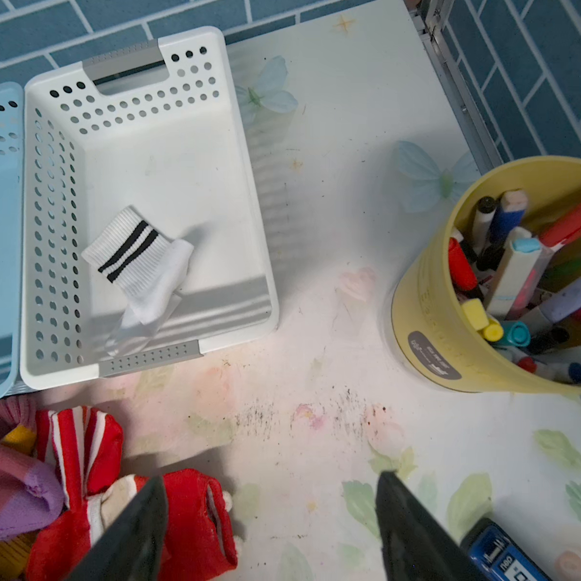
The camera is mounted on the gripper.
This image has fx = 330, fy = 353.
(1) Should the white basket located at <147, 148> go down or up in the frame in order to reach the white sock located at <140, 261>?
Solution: Down.
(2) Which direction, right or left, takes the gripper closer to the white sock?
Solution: Left.
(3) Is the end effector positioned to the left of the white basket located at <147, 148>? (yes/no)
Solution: No.
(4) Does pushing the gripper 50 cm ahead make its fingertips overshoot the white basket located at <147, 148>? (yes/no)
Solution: Yes.
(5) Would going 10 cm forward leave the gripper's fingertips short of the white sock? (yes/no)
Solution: Yes.
